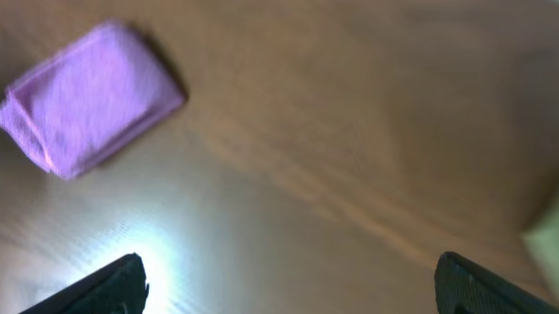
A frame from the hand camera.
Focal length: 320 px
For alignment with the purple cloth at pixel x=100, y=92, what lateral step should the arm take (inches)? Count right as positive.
-7.2
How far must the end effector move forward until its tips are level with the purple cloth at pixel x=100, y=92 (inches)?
9.4
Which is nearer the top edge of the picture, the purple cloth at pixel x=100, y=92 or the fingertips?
the purple cloth at pixel x=100, y=92
